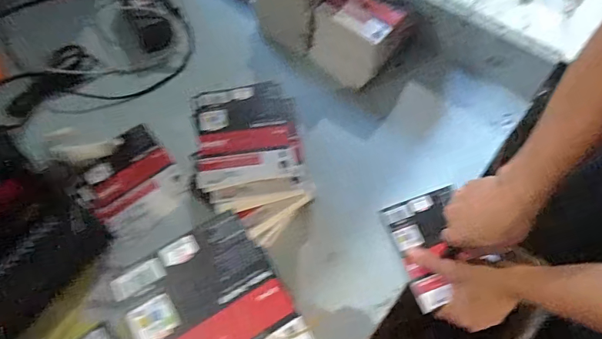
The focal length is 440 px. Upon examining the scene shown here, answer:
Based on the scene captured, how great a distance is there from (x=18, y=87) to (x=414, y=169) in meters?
0.573

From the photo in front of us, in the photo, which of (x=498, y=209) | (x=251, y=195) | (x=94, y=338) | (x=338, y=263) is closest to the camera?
(x=94, y=338)

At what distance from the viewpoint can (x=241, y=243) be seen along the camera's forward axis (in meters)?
0.324

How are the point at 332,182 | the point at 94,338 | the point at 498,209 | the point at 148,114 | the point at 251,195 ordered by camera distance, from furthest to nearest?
1. the point at 148,114
2. the point at 332,182
3. the point at 251,195
4. the point at 498,209
5. the point at 94,338

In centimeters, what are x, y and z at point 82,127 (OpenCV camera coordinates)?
(-29.5, -5.7, 60.5)

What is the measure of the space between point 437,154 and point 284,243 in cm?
24.6

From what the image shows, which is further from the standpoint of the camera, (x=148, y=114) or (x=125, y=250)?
(x=148, y=114)

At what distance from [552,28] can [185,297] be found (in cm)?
57.9

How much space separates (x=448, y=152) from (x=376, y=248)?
18.1 cm

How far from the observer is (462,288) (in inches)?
18.42

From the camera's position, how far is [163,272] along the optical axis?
31.4 cm

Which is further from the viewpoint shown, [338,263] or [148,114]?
[148,114]

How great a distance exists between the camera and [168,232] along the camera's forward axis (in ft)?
1.818

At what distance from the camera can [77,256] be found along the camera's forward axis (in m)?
0.521

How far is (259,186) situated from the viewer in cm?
47.7

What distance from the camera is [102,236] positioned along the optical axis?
1.758ft

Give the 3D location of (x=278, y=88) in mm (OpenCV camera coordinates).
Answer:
(-27, -97, 531)

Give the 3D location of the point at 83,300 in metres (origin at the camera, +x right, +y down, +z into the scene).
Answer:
(-0.246, 0.148, 0.505)

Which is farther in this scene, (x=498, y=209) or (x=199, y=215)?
(x=199, y=215)

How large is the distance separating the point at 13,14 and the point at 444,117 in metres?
0.693

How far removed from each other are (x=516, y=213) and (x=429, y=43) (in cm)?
32.7

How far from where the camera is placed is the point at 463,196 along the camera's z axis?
0.444 metres

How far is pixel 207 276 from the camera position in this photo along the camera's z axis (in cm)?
31.2
